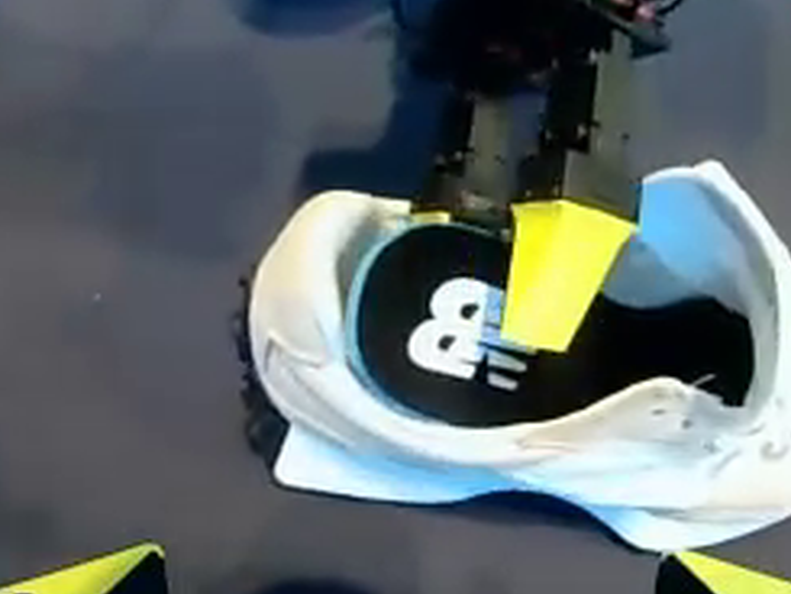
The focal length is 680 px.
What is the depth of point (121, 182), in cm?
31.0
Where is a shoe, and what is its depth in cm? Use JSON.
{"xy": [440, 408], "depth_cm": 19.1}
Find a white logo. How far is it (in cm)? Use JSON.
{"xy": [460, 340], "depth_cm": 19.3}
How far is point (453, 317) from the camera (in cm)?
19.3
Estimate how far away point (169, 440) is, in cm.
26.8
